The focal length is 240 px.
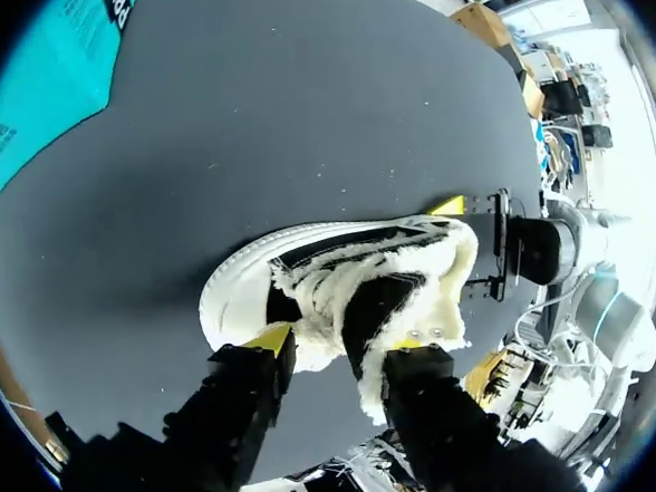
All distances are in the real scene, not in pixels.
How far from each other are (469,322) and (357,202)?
275 millimetres

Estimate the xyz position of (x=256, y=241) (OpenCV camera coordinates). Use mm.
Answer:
(-54, -3, 171)

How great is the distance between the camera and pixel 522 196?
1.193ft

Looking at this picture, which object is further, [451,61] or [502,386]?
[502,386]

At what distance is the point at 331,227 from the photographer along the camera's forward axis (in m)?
0.191

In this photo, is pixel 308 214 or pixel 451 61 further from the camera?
pixel 451 61

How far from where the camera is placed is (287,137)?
0.177m

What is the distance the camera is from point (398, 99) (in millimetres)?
214

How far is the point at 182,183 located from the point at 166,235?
0.042m

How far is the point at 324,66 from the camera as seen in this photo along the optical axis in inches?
7.03

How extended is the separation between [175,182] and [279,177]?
0.084 metres

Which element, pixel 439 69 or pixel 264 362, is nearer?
pixel 264 362

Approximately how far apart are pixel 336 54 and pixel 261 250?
206 mm

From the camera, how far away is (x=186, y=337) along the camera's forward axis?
0.532 ft

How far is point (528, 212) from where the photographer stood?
38.3 centimetres

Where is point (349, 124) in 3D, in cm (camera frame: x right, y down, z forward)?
(2.0, -11.2, 19.6)

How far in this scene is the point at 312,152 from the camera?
0.614ft

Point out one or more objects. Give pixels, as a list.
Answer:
- raised tongue (359, 316)
